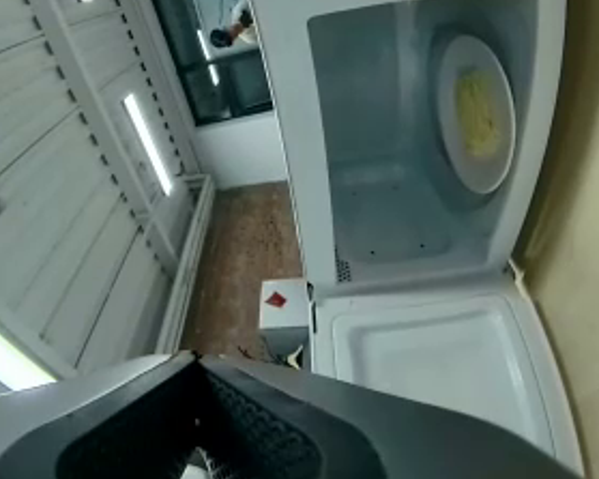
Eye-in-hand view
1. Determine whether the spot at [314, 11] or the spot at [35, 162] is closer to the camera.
The spot at [314, 11]
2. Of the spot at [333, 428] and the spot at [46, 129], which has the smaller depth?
The spot at [333, 428]
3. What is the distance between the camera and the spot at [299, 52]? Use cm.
Around 20.9cm
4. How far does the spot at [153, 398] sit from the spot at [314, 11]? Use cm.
Around 23.0cm
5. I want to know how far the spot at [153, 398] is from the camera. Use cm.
Around 7.9cm
